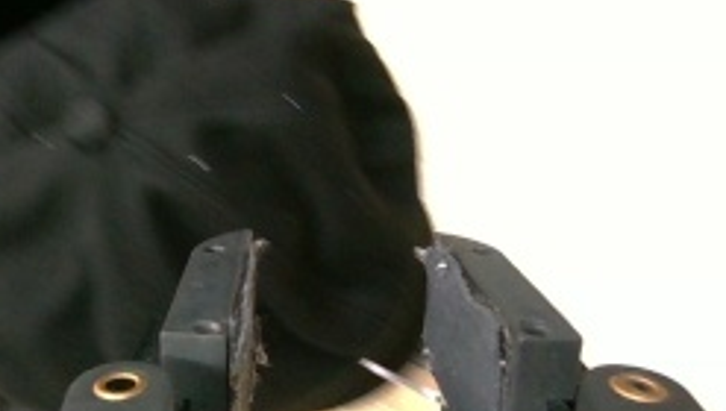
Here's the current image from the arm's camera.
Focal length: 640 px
the depth at the spot at 498,204? Answer in a sentence.
In this image, the depth of the spot at 498,204 is roughly 16.4in.
Give me the depth of the spot at 683,368. Answer in a sentence.
The range from the camera to the spot at 683,368 is 12.9in.
How far into the scene is the spot at 601,95, counting from the camera? Answer in a sentence.
The image puts the spot at 601,95 at a depth of 16.4in.
So how far is the spot at 498,204 from the spot at 604,306? Answer in a sentence.
The spot at 498,204 and the spot at 604,306 are 3.6in apart.
